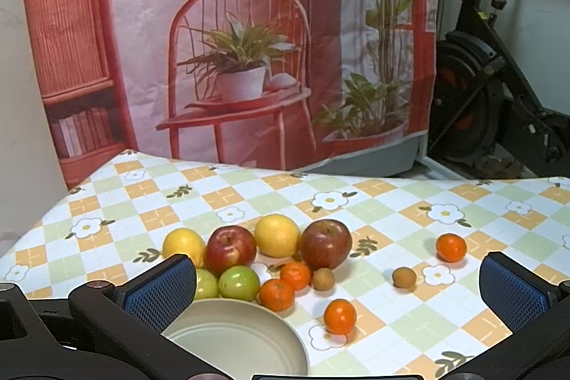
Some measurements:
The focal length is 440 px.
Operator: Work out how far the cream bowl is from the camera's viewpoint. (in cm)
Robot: ~42.2 centimetres
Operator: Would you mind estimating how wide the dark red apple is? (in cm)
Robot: ~6.2 centimetres
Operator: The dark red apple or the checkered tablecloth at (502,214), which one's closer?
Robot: the dark red apple
